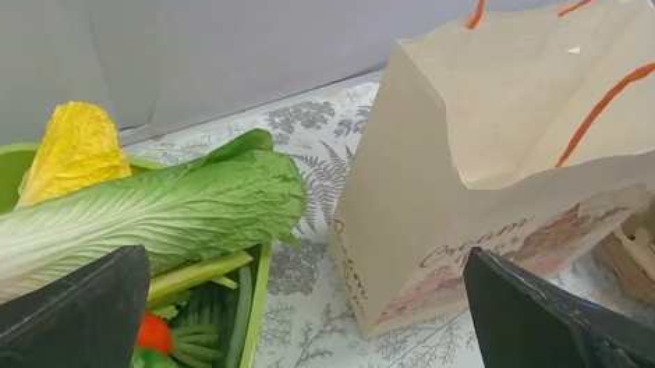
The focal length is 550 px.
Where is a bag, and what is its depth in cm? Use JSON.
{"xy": [505, 162], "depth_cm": 52.7}
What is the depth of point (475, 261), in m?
0.14
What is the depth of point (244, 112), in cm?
63.2
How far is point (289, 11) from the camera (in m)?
0.55
